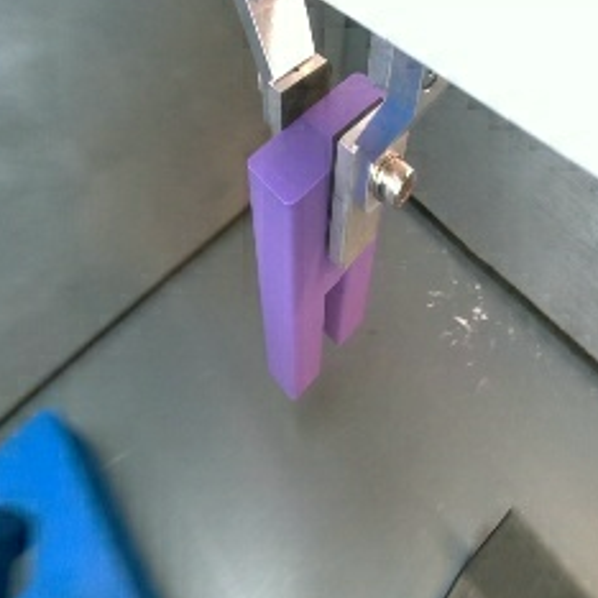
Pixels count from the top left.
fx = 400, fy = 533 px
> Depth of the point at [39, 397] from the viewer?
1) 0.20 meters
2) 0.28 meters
2) 0.28 meters
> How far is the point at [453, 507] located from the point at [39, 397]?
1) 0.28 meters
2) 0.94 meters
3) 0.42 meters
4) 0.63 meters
1) 0.28 meters
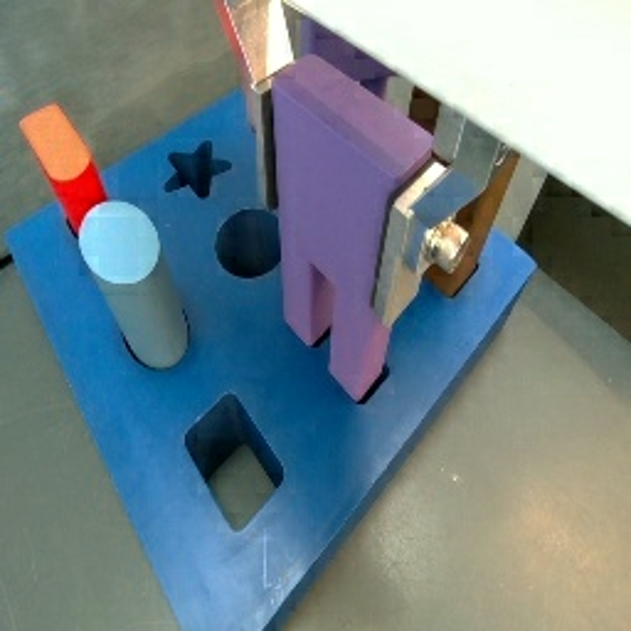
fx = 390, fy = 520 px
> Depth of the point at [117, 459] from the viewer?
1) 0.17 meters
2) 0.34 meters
1) 0.17 meters
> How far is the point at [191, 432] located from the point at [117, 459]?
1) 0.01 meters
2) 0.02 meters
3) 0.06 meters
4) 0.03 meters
4) 0.03 meters
